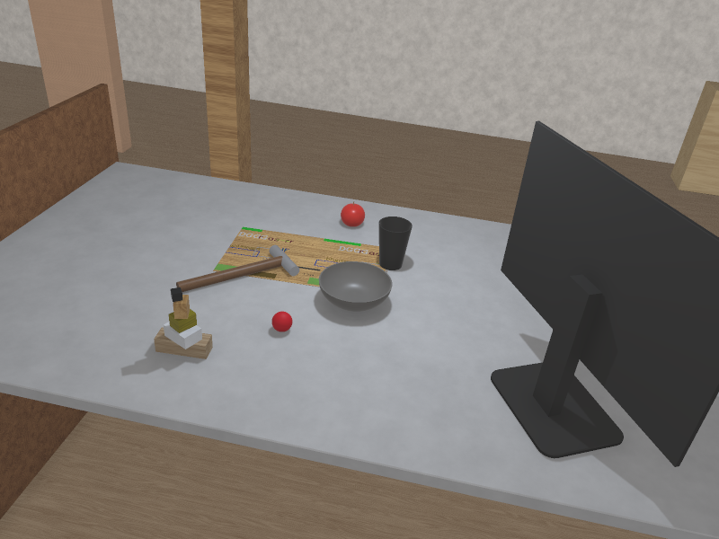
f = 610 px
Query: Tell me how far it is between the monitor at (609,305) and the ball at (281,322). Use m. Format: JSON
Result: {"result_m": 0.62}
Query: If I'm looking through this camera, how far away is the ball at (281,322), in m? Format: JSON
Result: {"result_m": 1.24}
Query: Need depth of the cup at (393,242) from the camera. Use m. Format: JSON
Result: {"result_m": 1.45}
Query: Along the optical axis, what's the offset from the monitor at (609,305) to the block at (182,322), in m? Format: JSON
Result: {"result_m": 0.19}
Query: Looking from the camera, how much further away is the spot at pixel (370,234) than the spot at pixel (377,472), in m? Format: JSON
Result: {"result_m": 0.63}
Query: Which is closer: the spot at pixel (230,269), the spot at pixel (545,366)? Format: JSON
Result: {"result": "spot at pixel (545,366)"}
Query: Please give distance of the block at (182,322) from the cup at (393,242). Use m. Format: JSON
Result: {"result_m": 0.54}
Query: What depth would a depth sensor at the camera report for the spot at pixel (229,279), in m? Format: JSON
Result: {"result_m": 1.41}
